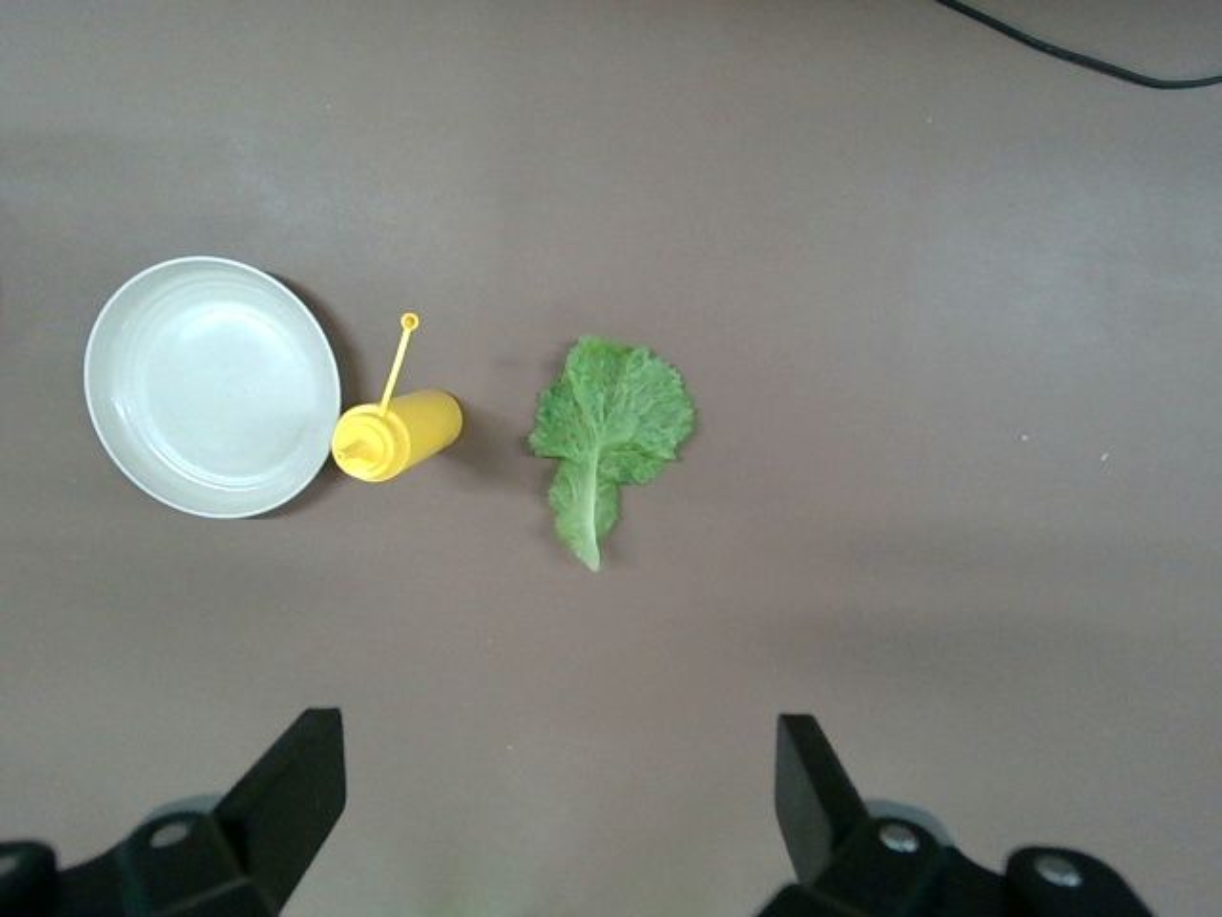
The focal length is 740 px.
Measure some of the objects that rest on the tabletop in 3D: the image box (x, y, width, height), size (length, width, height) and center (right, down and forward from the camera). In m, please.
yellow squeeze bottle: [332, 313, 130, 168], [0.093, 0.048, 0.155], [-0.142, -0.045, 0.504] m
green lettuce leaf: [529, 336, 166, 235], [0.156, 0.108, 0.028], [-0.011, -0.013, 0.570] m
white plate: [84, 256, 256, 262], [0.194, 0.188, 0.023], [-0.308, -0.054, 0.576] m

